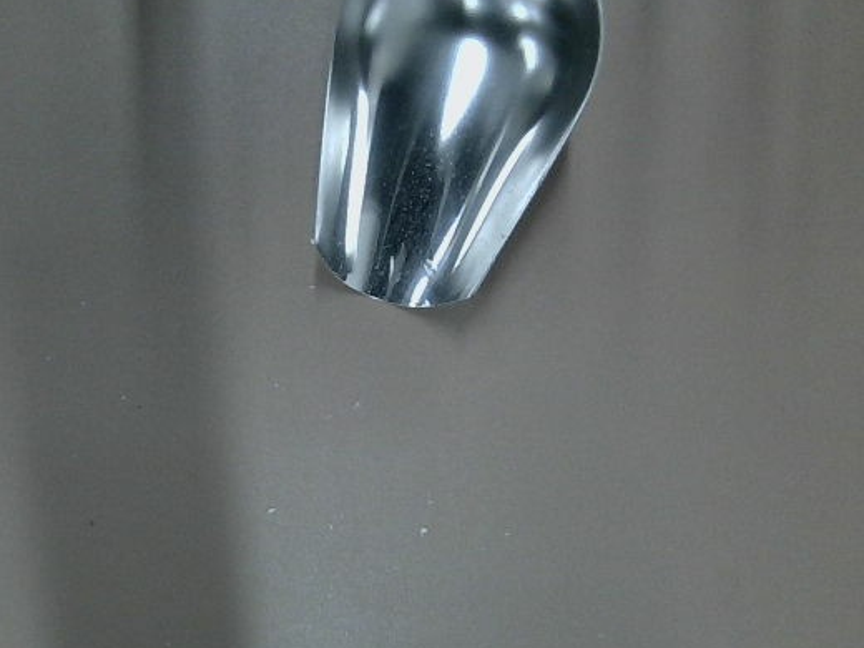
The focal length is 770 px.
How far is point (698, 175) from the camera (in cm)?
31.9
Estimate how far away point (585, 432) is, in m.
0.331
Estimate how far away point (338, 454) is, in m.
0.333
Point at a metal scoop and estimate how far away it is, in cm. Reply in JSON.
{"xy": [456, 132], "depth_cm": 29.4}
